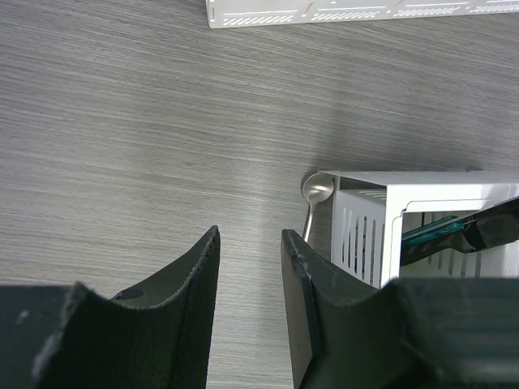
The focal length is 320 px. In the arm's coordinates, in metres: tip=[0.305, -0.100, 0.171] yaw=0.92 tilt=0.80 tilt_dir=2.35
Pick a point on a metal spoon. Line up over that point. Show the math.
Metal spoon: at (318, 188)
Where the gripper would land: (231, 201)
Gap right in the image ≈ 0.082 m
Gap up in the image ≈ 0.012 m
Image right, in the arm's axes = (cos(yaw), sin(yaw)) = (cos(0.92), sin(0.92)) = (0.606, 0.796)
Image up, in the arm's axes = (-sin(yaw), cos(yaw)) = (-0.796, 0.606)
Move = gap right × image right + gap up × image up = 0.082 × (0.606, 0.796) + 0.012 × (-0.796, 0.606) = (0.040, 0.073) m
New position = tip + move = (0.305, -0.100) + (0.040, 0.073) = (0.345, -0.027) m
Length of the move = √(0.040² + 0.073²) = 0.083 m
Lined up before the move (within 0.02 m)? 0.083 ≥ 0.02, so no
